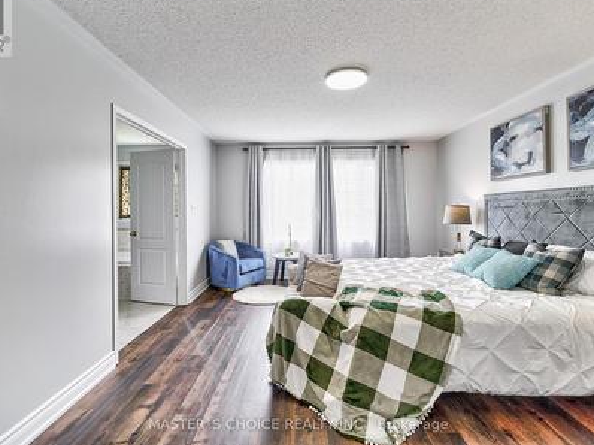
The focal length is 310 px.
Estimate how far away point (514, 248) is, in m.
3.098
